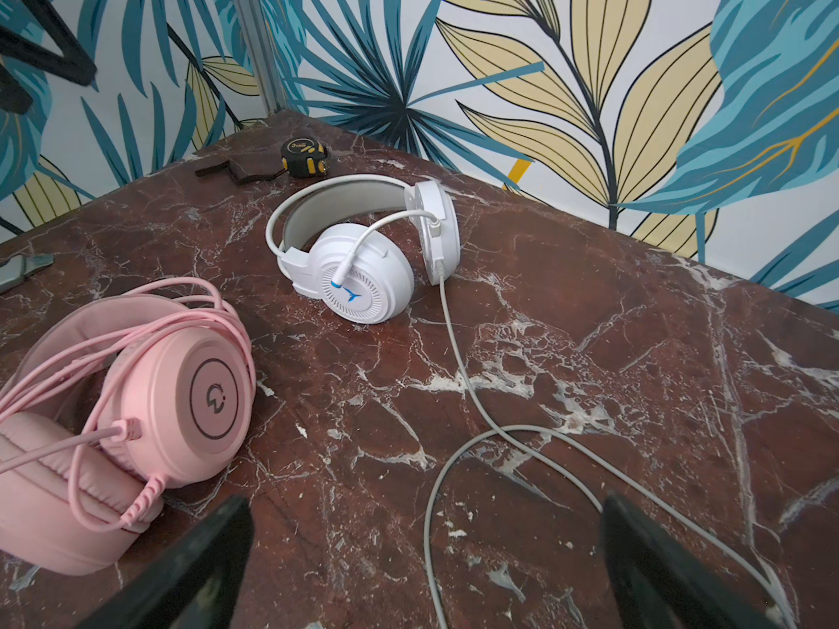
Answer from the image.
Seen from the camera, does reaching the pink over-ear headset at (62, 507) from its left put the hand between the white headset at (353, 271) and the pink over-ear headset at (62, 507)?
Answer:
no
Pulled directly away from the camera, would the white headset at (353, 271) lead the way ahead of the pink over-ear headset at (62, 507)?
Answer:
yes
Keeping the pink over-ear headset at (62, 507) visible while masking the white headset at (353, 271), from which side of the image should a card slide in: right or left?
Answer:
right
If you convert top-origin pixel y to y-up coordinates using y' = height - y, which has the larger y', the pink over-ear headset at (62, 507) or the white headset at (353, 271)?
Answer:
the white headset
When rendering a z-buffer whose values increase with distance from the camera, which has the larger value, the white headset at (353, 271) or the pink over-ear headset at (62, 507)?
Answer:
the white headset
